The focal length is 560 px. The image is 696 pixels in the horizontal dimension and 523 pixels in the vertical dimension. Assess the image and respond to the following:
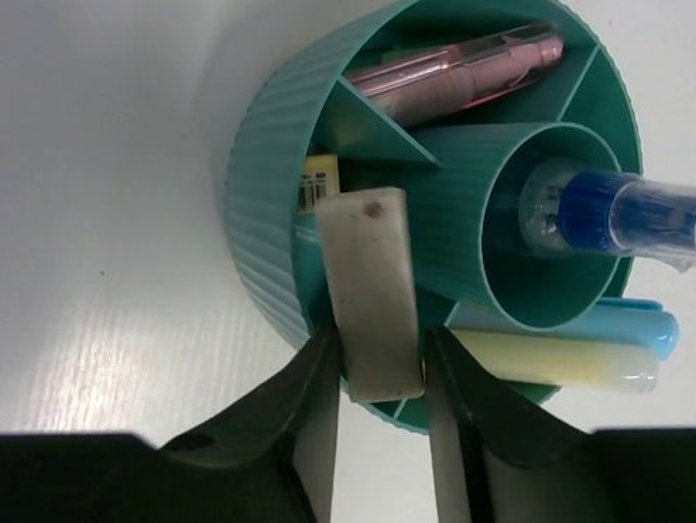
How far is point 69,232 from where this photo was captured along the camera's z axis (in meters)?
0.208

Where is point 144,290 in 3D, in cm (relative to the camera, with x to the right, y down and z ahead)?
(-7.9, 1.1, 22.3)

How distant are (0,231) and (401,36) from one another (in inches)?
6.05

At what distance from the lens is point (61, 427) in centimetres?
21.8

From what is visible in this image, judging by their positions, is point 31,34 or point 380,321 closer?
point 380,321

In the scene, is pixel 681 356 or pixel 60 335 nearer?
pixel 60 335

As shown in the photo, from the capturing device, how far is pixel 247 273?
0.204 m

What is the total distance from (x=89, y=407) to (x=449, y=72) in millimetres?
182

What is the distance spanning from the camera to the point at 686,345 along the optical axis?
41.0 centimetres

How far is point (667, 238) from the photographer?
129 millimetres

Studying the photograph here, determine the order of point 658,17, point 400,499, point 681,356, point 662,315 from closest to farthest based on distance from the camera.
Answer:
point 662,315
point 400,499
point 658,17
point 681,356

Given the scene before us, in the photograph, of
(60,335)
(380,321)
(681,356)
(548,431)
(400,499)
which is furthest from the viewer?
(681,356)

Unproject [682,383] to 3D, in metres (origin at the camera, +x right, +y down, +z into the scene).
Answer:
(0.264, 0.097, 0.417)

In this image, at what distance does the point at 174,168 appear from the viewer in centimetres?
22.0

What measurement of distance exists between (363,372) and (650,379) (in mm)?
109

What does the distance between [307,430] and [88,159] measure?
0.529ft

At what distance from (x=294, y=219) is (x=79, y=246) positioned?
0.106 meters

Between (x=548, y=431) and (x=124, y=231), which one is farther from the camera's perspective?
(x=124, y=231)

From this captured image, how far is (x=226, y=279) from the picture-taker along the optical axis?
23.7 cm

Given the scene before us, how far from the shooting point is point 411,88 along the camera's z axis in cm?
18.1

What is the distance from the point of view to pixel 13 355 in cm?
20.6

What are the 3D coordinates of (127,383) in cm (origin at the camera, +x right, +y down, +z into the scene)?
(-8.6, 4.8, 22.6)
